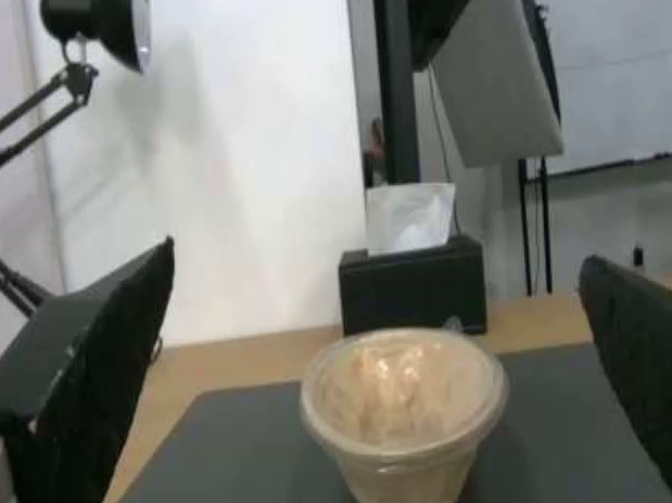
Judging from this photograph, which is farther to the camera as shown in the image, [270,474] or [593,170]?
[593,170]

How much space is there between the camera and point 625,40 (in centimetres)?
268.6

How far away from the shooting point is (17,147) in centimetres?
73.3

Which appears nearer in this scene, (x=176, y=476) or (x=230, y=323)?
(x=176, y=476)

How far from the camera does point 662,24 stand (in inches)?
104.53

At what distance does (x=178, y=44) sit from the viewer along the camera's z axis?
0.890 metres

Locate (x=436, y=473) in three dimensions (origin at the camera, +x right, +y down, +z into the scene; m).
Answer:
(0.065, 0.108, 0.335)

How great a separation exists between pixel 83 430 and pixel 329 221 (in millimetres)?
806

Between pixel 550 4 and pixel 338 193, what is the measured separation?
2.307 meters

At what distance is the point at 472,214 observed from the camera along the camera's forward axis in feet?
9.520

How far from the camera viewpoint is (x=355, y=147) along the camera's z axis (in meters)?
0.883

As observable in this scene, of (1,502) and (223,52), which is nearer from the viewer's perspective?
(1,502)

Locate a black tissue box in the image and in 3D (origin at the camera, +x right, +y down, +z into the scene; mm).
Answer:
[413,284], at (106, 35, 726)

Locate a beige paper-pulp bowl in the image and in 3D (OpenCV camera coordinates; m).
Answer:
(402, 420), at (0.058, 0.112, 0.457)

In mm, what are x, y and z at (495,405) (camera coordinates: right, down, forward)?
(104, 76, 341)

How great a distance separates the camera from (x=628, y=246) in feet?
9.434

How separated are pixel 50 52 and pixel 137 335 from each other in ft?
3.086

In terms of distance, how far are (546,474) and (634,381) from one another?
1.132 ft

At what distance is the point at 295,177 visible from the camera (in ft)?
2.923
